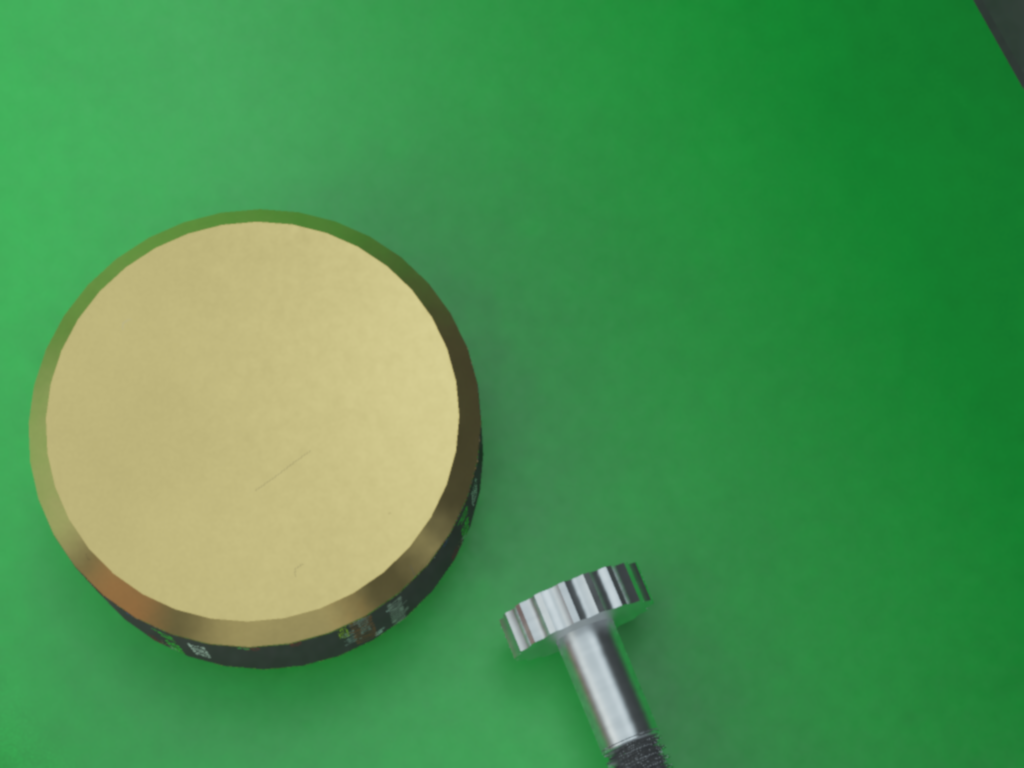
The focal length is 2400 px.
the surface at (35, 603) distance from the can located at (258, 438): 0.064 m
